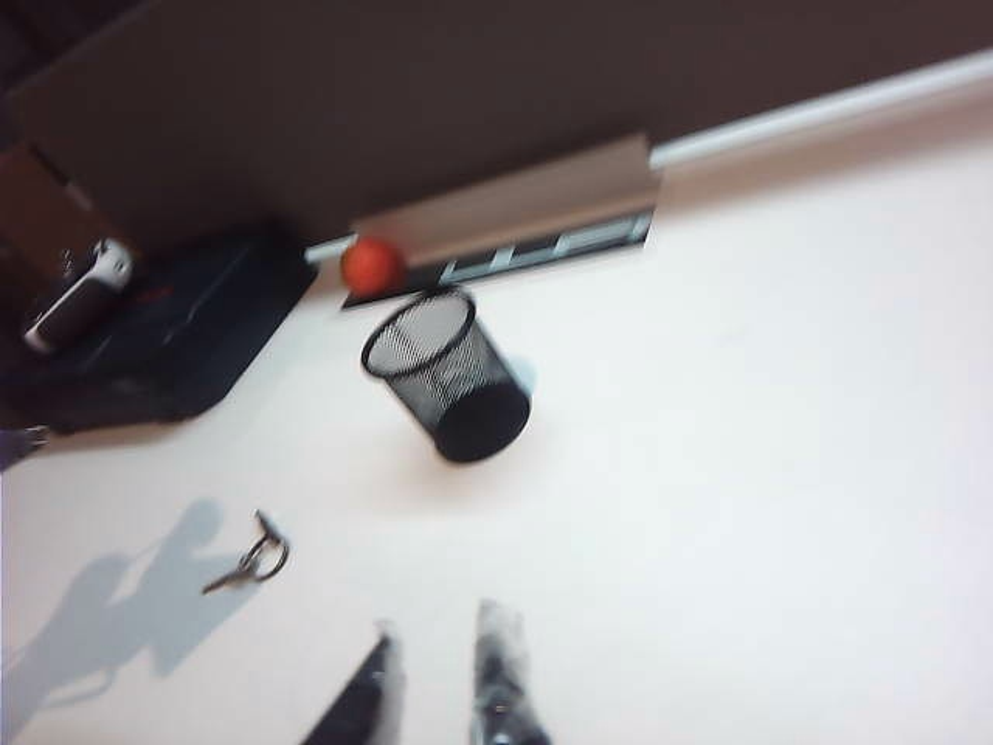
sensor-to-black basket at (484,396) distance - 502 mm
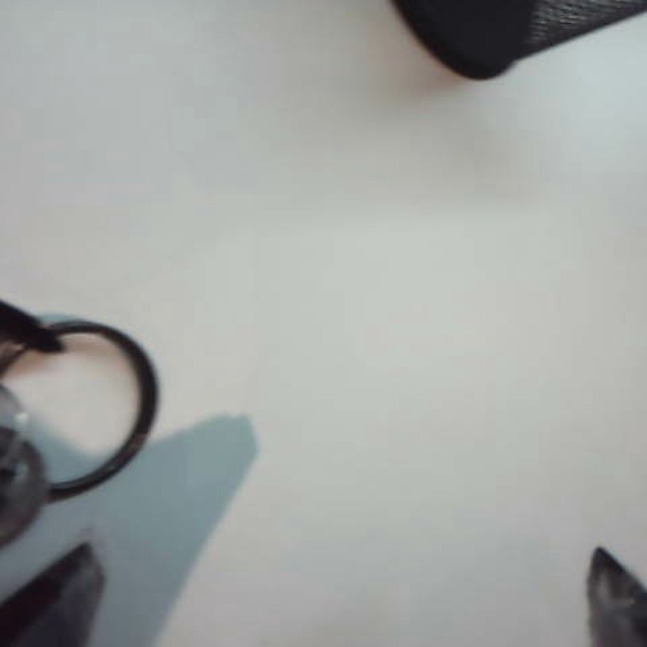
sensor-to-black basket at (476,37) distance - 210 mm
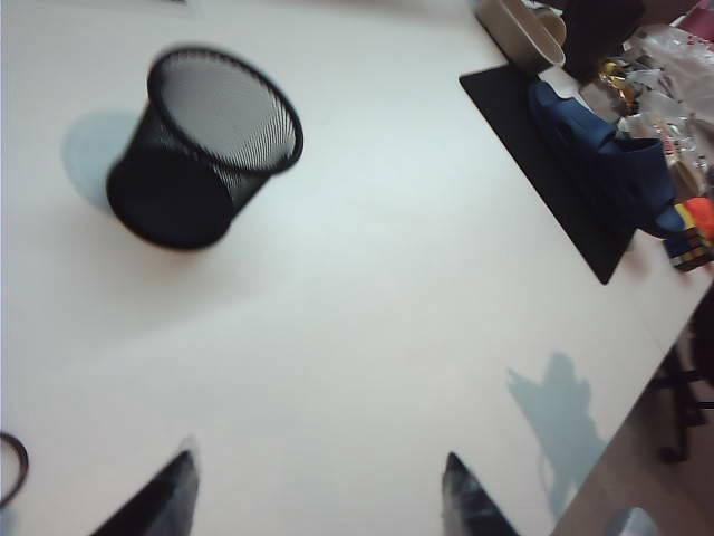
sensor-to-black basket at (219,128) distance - 345 mm
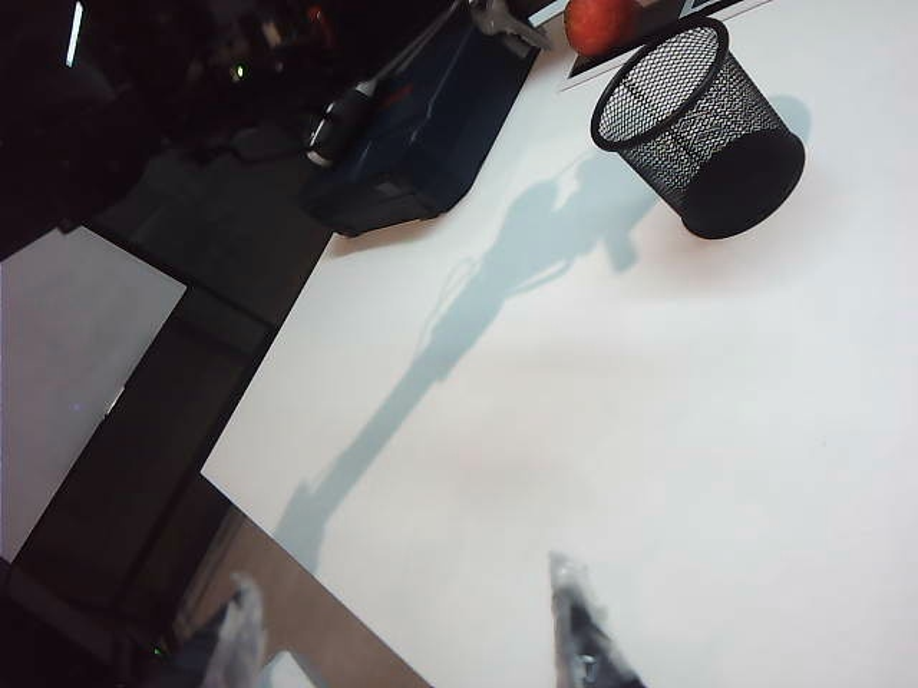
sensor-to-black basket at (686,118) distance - 354 mm
